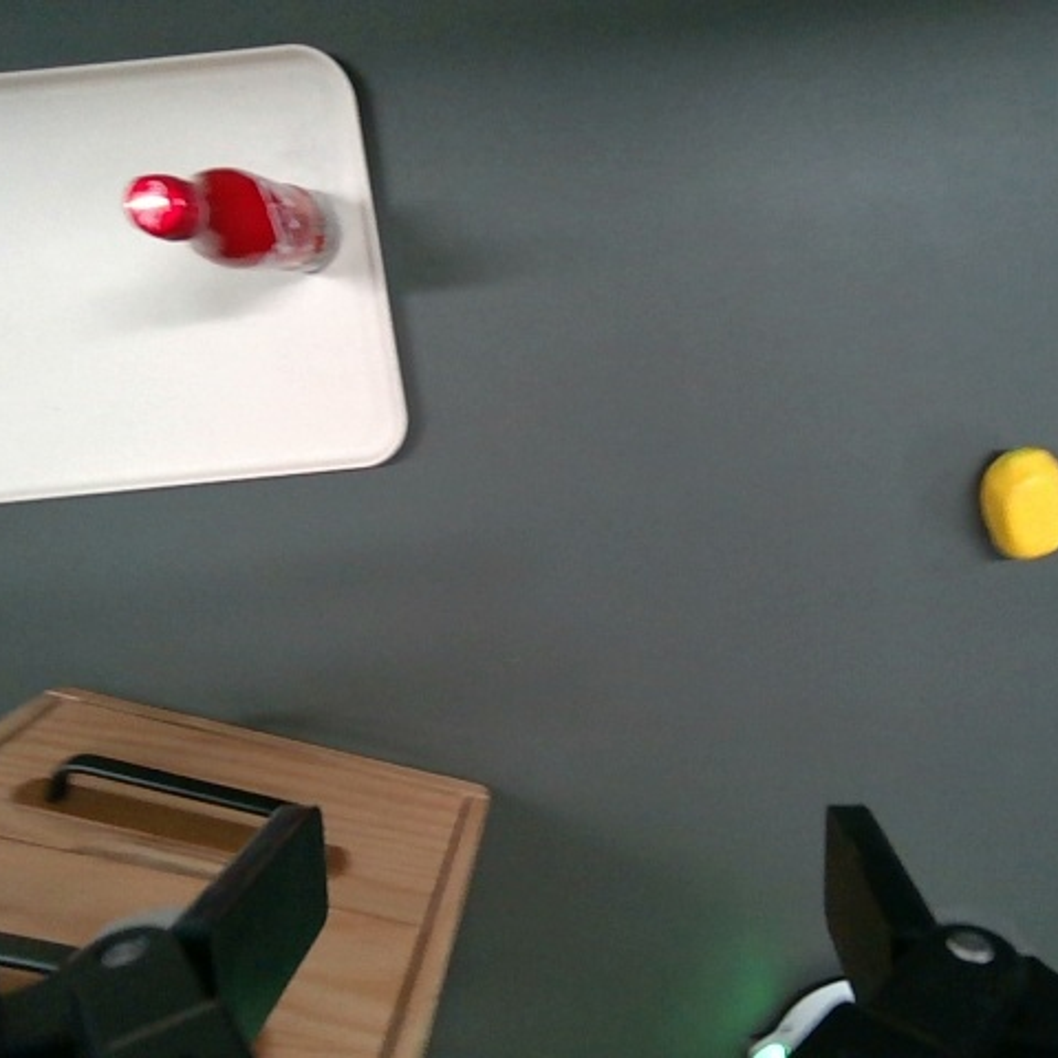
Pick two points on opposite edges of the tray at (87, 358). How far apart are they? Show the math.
Physical span ≈ 26.7 cm
Edge pixels: (116, 64), (157, 485)
Span in the image = √((157 - 116)² + (485 - 64)²) = 423 px
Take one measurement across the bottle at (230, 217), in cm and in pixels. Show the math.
Physical span ≈ 4.8 cm
Edge pixels: (218, 261), (244, 172)
Span in the image = √((244 - 218)² + (261 - 172)²) = 93 px
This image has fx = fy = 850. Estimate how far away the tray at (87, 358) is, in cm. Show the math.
Depth = focal length × physical span / span in the image = 850 × 26.7 / 423 = 53.7 cm
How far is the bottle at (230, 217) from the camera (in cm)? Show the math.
Depth = focal length × physical span / span in the image = 850 × 4.8 / 93 = 43.9 cm
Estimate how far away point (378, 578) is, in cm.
61.5
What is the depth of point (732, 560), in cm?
61.8
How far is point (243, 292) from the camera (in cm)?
55.8
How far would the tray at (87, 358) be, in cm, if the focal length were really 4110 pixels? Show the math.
Depth = focal length × physical span / span in the image = 4110 × 26.7 / 423 = 259.4 cm
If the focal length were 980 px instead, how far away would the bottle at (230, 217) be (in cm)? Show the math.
Depth = focal length × physical span / span in the image = 980 × 4.8 / 93 = 50.6 cm
